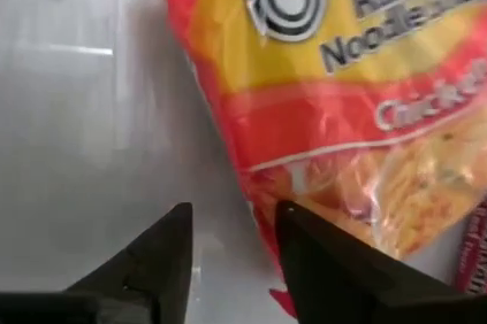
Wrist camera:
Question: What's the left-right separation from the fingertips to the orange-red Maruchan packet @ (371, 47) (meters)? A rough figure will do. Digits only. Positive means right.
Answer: 0.03

